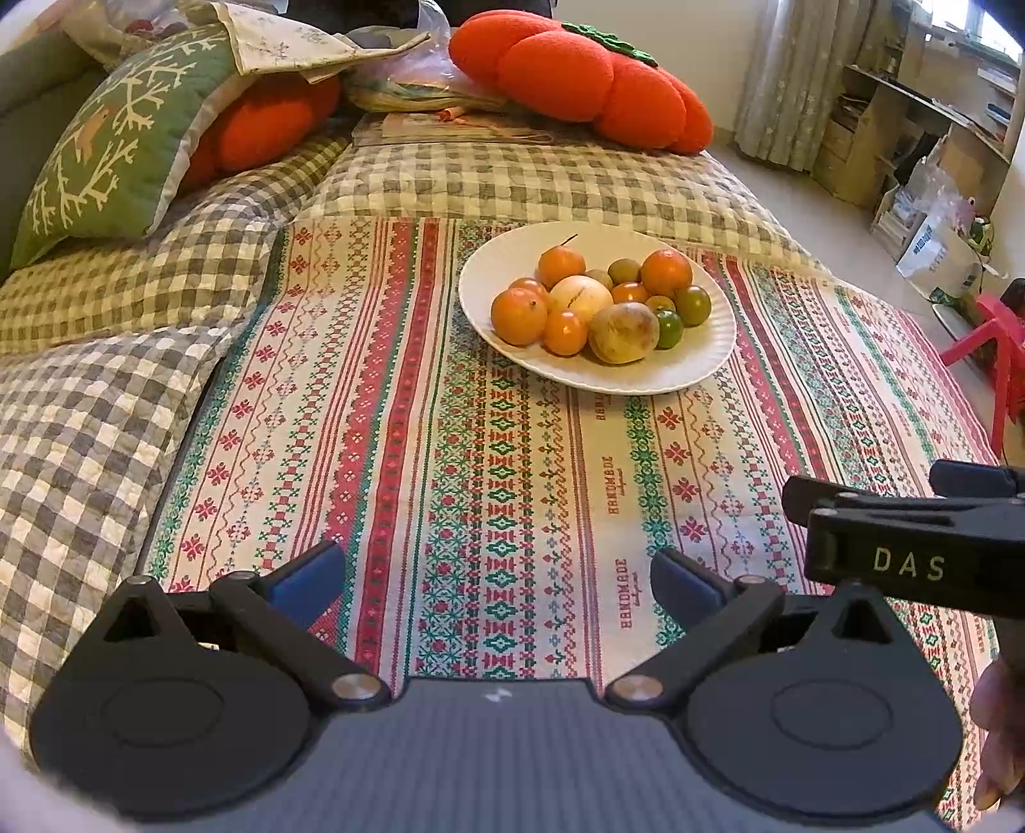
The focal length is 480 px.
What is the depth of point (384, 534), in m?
0.269
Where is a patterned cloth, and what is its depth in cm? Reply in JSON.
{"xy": [500, 507], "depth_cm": 28.1}
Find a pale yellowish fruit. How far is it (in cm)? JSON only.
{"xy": [624, 330], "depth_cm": 29.7}
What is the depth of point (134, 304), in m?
0.344
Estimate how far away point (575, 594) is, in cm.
24.9
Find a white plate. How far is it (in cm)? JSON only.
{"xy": [510, 255], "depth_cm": 38.1}
